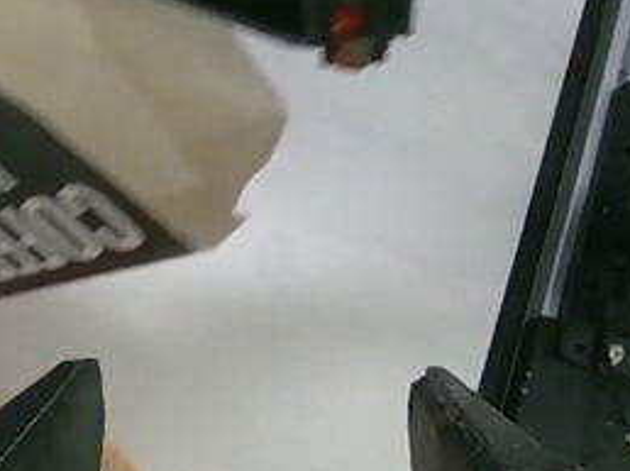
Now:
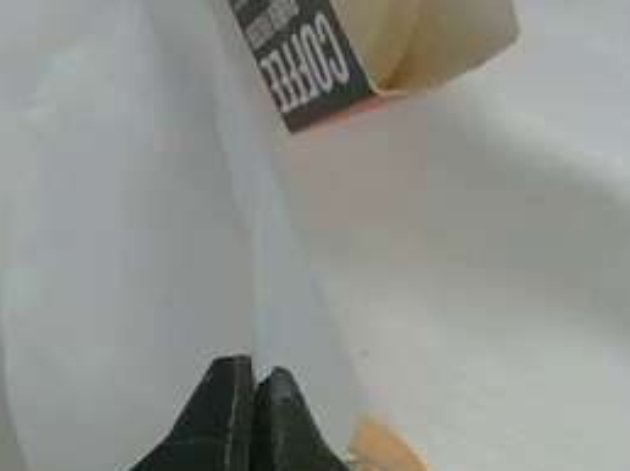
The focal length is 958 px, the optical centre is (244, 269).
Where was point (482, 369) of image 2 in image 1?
[167, 380]
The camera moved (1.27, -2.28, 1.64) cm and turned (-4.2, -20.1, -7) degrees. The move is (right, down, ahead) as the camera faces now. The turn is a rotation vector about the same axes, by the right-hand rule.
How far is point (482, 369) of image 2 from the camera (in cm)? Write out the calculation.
In image 1: (167, 380)
Lens distortion: small
Without the rotation = (167, 380) rotated by (4.2, 20.1, 7) degrees = (499, 322)
Parallax in y = 322 - 369 = -47 px
Pixels from centre = 322 - 269 = 53 px
Depth = (focal length * move down - pixels from centre * move ahead) / parallax = (958 * (-2.28) - 53 * 1.64) / (-47) = (-2184.24 - 86.92) / (-47) = -2271.16 / (-47) = 48.3 cm
